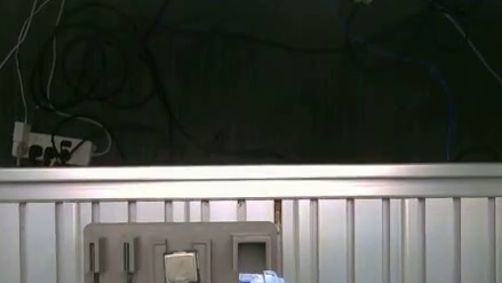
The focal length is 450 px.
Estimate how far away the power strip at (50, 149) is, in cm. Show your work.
True span ~ 22.5 cm
Edges: (12, 138), (89, 160)
Span in the image = sqrt((89 - 12)**2 + (160 - 138)**2) = 80 px
Distance from the camera = focal length * true span / span in the image = 450 * 22.5 / 80 = 126.6 cm
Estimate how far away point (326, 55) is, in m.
1.337
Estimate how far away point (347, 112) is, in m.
1.344
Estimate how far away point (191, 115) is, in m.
1.328
